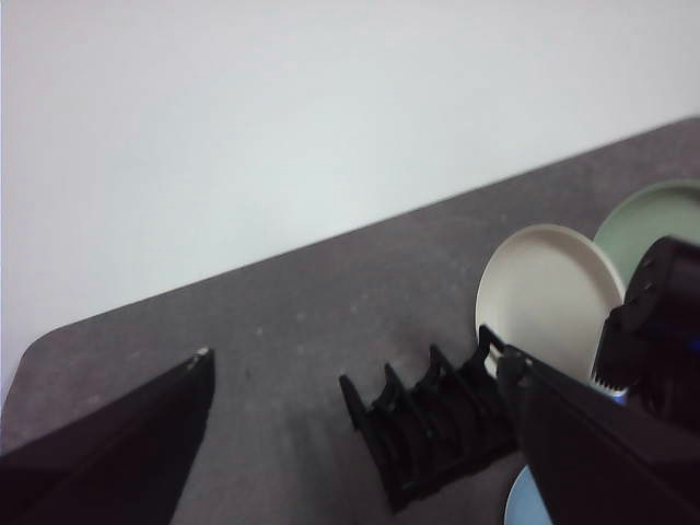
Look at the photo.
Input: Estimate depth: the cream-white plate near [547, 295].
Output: 52.2 cm.
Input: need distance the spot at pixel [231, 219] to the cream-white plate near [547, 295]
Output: 53.5 cm.
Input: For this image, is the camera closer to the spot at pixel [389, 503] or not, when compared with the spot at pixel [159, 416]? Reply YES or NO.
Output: NO.
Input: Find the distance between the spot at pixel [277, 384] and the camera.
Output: 64.3 cm.
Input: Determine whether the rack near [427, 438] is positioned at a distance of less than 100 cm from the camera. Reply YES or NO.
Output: YES.
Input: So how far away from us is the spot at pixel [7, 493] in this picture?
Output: 6.4 cm.
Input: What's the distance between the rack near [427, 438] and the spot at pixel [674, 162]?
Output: 72.9 cm.
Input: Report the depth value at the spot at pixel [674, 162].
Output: 90.1 cm.
